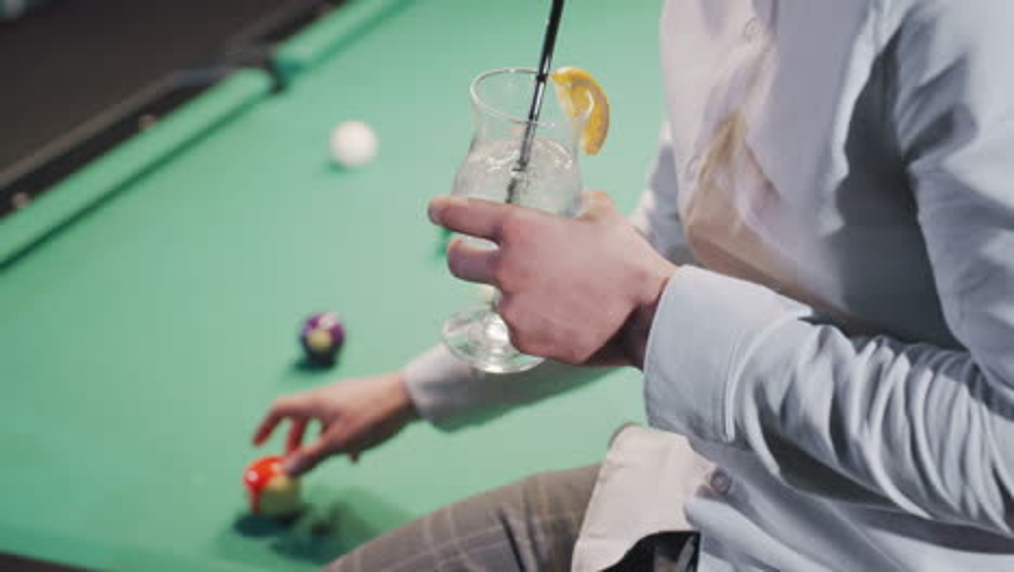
1. Please report the distance between the lens and the lemon slice in glass at pixel (x=581, y=100). No need to be exact.
109 cm from the camera.
2. Please report the distance between the lens and the shirt cuff at pixel (x=705, y=349). No need to be exact.
96 cm from the camera.
3. Please report the distance between the lens and the red billiard ball at pixel (x=271, y=488). No need to be exact.
142 cm from the camera.
4. Please report the distance between the lens and the clear drinking glass at pixel (x=527, y=191). No need to be exact.
108 cm from the camera.
5. Please report the distance between the lens and the spot at pixel (x=425, y=477). No need to be exact.
150 cm from the camera.
6. Please report the distance between the lens and the spot at pixel (x=555, y=131). No need to be exact.
107 cm from the camera.
7. What is the distance between the camera and the spot at pixel (x=971, y=150)? No need to be exact.
Close to 87 cm.
8. So how far away from us is the spot at pixel (x=934, y=427) in this picture? No need to be exact.
The spot at pixel (x=934, y=427) sits about 90 cm away.
